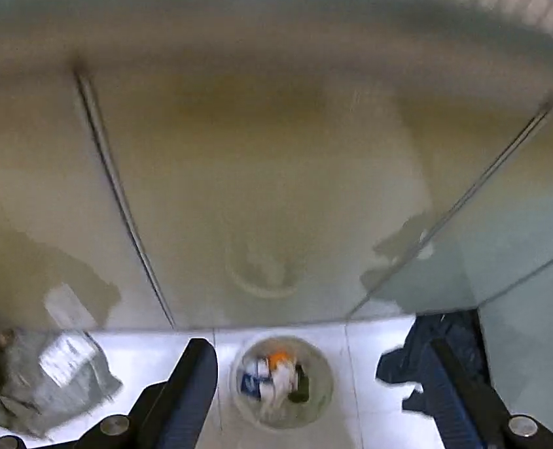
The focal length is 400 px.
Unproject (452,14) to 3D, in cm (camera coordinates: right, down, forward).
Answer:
(8.4, -10.7, 16.7)

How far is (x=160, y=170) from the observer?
299 mm

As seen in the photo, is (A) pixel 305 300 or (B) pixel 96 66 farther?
(A) pixel 305 300

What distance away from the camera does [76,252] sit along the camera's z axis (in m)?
0.411

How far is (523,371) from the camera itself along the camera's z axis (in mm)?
636

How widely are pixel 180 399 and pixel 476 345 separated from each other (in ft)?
2.988

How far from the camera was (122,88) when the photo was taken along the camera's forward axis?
0.221 metres

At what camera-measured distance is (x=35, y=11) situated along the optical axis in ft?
0.464

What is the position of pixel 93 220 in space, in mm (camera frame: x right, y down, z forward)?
(-175, -5, 355)

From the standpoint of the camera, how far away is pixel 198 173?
306 millimetres

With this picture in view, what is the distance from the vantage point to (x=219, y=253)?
0.447 metres

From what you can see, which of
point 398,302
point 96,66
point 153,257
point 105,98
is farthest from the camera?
point 398,302

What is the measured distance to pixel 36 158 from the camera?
0.264 m

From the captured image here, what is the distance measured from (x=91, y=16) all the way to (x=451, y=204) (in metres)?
0.360

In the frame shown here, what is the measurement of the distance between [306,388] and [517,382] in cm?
42.5

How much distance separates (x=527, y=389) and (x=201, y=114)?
75.0cm

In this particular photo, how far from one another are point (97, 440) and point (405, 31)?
201 mm

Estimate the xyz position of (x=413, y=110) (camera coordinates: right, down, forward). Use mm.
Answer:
(92, -79, 256)

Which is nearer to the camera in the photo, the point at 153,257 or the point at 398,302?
the point at 153,257

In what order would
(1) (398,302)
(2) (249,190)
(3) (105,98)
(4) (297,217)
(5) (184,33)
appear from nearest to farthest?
(5) (184,33)
(3) (105,98)
(2) (249,190)
(4) (297,217)
(1) (398,302)

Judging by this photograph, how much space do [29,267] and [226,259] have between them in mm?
255

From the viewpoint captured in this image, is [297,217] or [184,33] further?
[297,217]

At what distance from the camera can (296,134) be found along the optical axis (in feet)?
0.902
